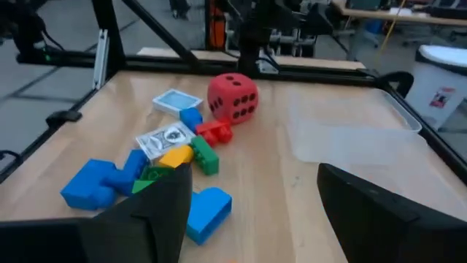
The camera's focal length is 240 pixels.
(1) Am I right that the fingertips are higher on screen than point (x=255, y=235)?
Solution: yes
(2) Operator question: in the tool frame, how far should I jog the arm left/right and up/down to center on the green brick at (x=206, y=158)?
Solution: left: 54 mm / down: 110 mm
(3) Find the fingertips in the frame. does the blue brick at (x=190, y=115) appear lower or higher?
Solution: higher
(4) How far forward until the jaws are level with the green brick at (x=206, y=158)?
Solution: roughly 233 mm
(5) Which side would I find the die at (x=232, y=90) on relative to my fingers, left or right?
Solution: left
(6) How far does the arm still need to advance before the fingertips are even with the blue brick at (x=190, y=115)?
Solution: roughly 336 mm
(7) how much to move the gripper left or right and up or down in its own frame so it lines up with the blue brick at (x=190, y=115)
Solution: left: 95 mm / down: 73 mm
